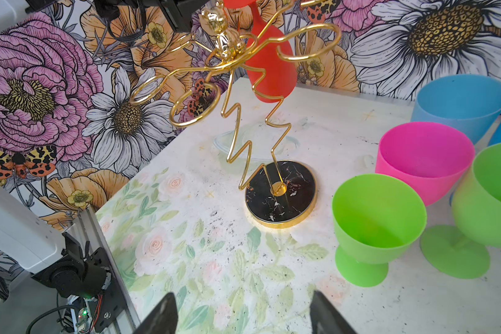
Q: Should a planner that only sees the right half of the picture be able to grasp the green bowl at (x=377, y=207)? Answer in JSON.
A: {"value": "yes"}
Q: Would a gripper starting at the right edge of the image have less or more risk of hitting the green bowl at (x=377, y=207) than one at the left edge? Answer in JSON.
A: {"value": "more"}
